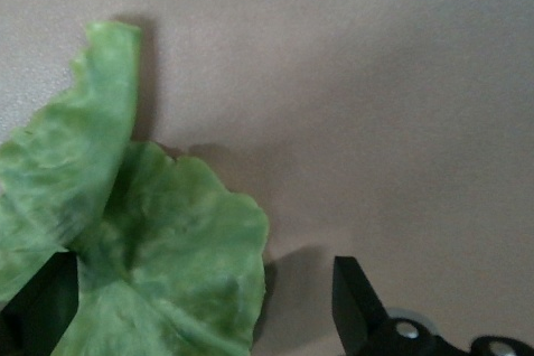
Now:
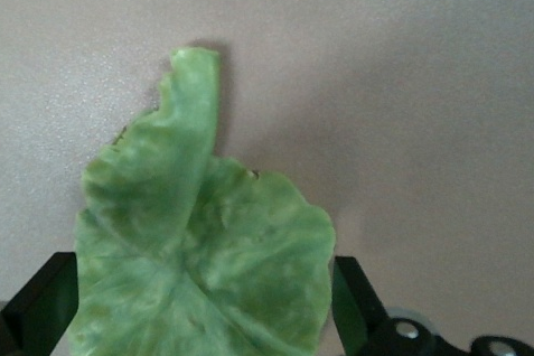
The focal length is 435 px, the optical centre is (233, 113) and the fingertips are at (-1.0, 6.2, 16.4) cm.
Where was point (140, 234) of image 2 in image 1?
[55, 224]
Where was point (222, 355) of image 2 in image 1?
[154, 351]
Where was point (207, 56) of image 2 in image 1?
[125, 31]
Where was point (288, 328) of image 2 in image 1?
[222, 322]
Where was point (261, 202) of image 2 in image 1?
[181, 189]
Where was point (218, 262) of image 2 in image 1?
[142, 253]
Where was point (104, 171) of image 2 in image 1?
[16, 155]
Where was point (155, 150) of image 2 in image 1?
[68, 133]
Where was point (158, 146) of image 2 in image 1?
[71, 129]
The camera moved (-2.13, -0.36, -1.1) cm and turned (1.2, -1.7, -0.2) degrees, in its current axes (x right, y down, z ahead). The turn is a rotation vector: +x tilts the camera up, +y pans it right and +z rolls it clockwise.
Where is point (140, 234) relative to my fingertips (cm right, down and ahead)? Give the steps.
In image 1: (55, 224)
Lens distortion: small
With the camera's turn undone = (55, 224) rotated by (-1.2, 1.7, 0.2) degrees = (69, 232)
Disparity in x = 69 - 140 = -71 px
Pixels from centre = 69 - 233 = -164 px
Depth = (focal length * move right - pixels from centre * move ahead) / disparity = (435 * (-2.13) - (-164) * (-1.1)) / (-71) = (-926.55 - 180.4) / (-71) = -1106.95 / (-71) = 15.6 cm
Right of the camera = (x - centre x) * depth / focal length = (140 - 233) * 15.6 / 435 = -3.3 cm
Down from the camera = (y - centre y) * depth / focal length = (234 - 113) * 15.6 / 435 = 4.3 cm
Offset = (right, down, depth) - fingertips = (-3.3, 4.3, 15.6) - (-1.0, 6.2, 16.4) = (-2.3, -1.9, -0.8) cm
Would closing now pinch that exact spot? no
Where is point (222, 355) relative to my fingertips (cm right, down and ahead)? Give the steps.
In image 1: (154, 351)
Lens distortion: small
With the camera's turn undone = (154, 351) rotated by (-1.2, 1.7, 0.2) degrees = (166, 361)
Disparity in x = 166 - 222 = -56 px
Pixels from centre = 166 - 233 = -67 px
Depth = (focal length * move right - pixels from centre * move ahead) / disparity = (435 * (-2.13) - (-67) * (-1.1)) / (-56) = (-926.55 - 73.7) / (-56) = -1000.25 / (-56) = 17.9 cm
Right of the camera = (x - centre x) * depth / focal length = (222 - 233) * 17.9 / 435 = -0.5 cm
Down from the camera = (y - centre y) * depth / focal length = (355 - 113) * 17.9 / 435 = 10.0 cm
Offset = (right, down, depth) - fingertips = (-0.5, 10.0, 17.9) - (-1.0, 6.2, 16.4) = (0.5, 3.8, 1.5) cm
Would closing now pinch that exact spot? no
